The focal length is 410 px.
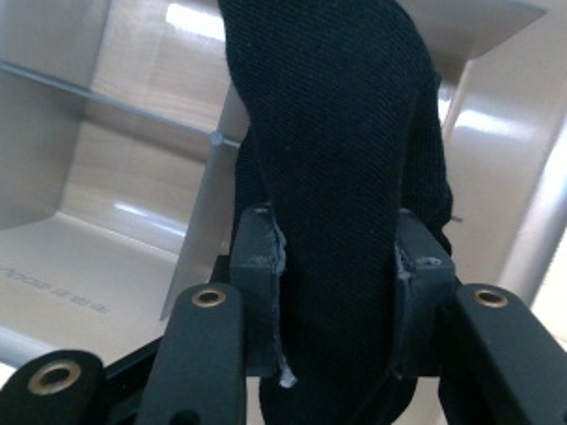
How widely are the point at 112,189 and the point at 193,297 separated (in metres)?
0.121

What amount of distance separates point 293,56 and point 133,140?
11.9 centimetres

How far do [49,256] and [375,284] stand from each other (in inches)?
4.75

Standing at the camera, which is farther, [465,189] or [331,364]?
[465,189]

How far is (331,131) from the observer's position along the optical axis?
0.234 ft

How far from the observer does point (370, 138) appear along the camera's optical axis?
0.233 ft

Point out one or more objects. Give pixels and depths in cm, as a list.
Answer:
- thin divider (206, 204): 10.6 cm
- rolled black sock (336, 129): 7.1 cm

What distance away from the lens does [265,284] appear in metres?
0.075

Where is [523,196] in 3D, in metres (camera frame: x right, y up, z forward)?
(0.050, 0.003, 0.084)

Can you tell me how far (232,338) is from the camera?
2.38 inches

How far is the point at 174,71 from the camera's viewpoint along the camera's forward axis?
165mm

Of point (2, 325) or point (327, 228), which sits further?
point (2, 325)

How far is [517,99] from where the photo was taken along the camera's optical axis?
10.5cm

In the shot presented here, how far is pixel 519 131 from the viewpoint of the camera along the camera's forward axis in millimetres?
96

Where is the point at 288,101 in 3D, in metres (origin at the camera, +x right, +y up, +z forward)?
(0.001, 0.020, 0.071)

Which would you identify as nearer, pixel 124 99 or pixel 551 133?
pixel 551 133

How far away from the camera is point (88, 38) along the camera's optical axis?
0.525 feet

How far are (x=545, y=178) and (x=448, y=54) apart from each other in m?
0.089
